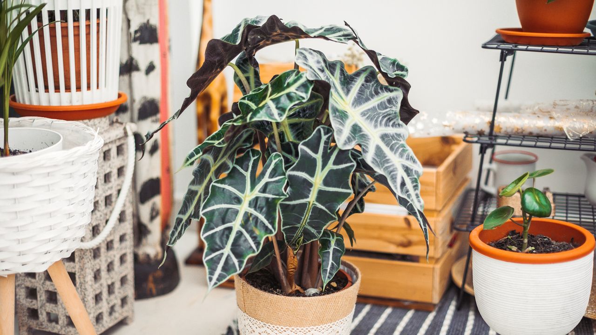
I need the length of the white mug near column 509, row 167. A rough figure will do.
11 centimetres.

I need the length of the terracotta saucer near column 69, row 109. A rough figure will do.
17 centimetres.

narrower than 30 centimetres, the terracotta pot near column 67, row 54?
Yes.

